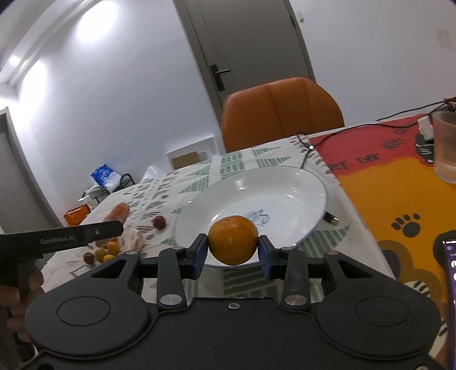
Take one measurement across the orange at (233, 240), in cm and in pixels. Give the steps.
True size ≈ 3.3 cm
Edges: (233, 216), (233, 265)
Size in the image = 265 − 216 = 49 px
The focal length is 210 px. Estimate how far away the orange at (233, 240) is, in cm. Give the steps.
Depth = focal length × true size / size in the image = 210 × 3.3 / 49 = 14.1 cm
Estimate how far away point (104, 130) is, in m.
1.775
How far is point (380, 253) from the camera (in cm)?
17.2
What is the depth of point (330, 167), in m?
0.377
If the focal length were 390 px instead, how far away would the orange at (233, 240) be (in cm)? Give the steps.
Depth = focal length × true size / size in the image = 390 × 3.3 / 49 = 26.3 cm
